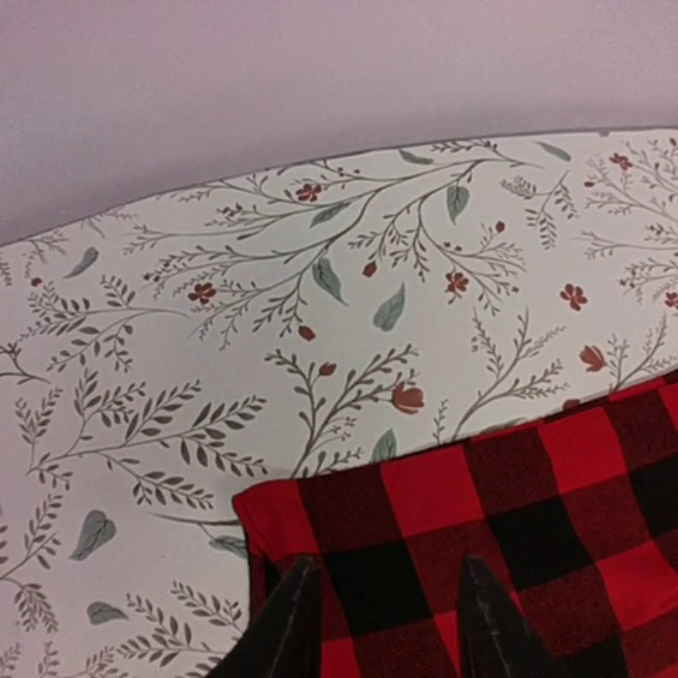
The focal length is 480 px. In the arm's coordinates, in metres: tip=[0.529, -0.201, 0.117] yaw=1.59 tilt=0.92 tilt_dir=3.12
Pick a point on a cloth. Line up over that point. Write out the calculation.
Cloth: at (661, 523)
Where the gripper would land: (377, 569)
Gap right in the image ≈ 0.144 m
Gap up in the image ≈ 0.010 m
Image right, in the arm's axes = (cos(yaw), sin(yaw)) = (cos(1.59), sin(1.59)) = (-0.019, 1.000)
Image up, in the arm's axes = (-sin(yaw), cos(yaw)) = (-1.000, -0.019)
Move = gap right × image right + gap up × image up = 0.144 × (-0.019, 1.000) + 0.010 × (-1.000, -0.019) = (-0.013, 0.144) m
Target = tip + move = (0.529, -0.201) + (-0.013, 0.144) = (0.516, -0.057) m
Length of the move = √((-0.013)² + 0.144²) = 0.145 m
Lined up to begin with (within 0.02 m)? 0.145 ≥ 0.02, so no
